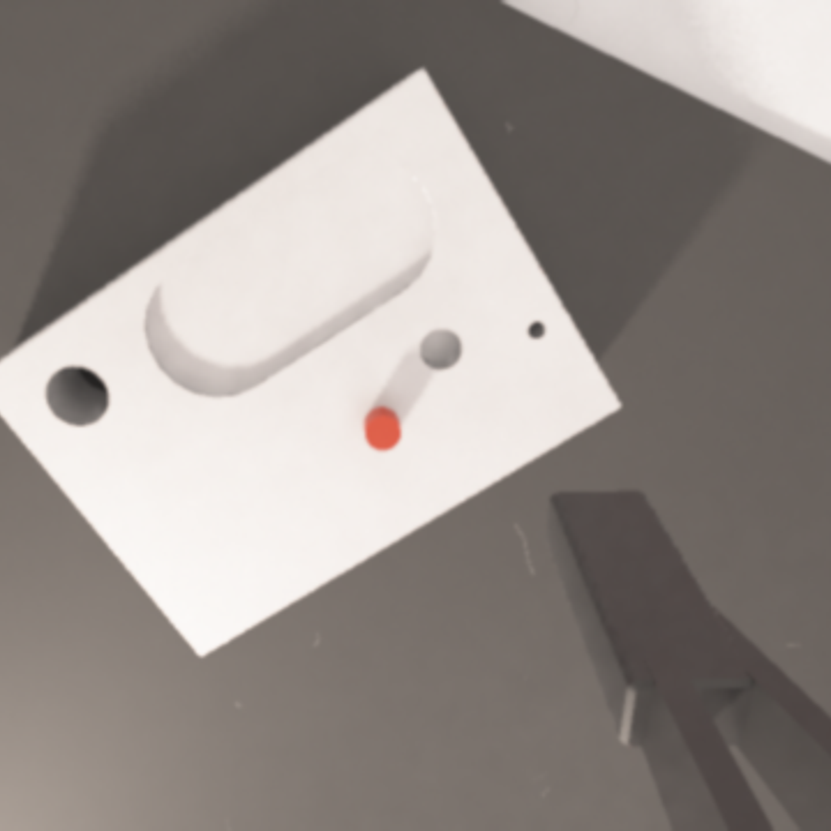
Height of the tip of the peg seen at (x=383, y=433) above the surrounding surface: 7 mm
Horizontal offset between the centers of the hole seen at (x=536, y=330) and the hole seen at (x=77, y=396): 107 mm
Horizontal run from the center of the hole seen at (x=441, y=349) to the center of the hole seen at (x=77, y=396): 85 mm
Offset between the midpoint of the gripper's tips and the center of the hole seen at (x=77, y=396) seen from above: 54 mm
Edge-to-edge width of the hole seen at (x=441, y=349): 10 mm
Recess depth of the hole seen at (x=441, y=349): 8 mm
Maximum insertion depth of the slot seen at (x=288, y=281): 3 mm
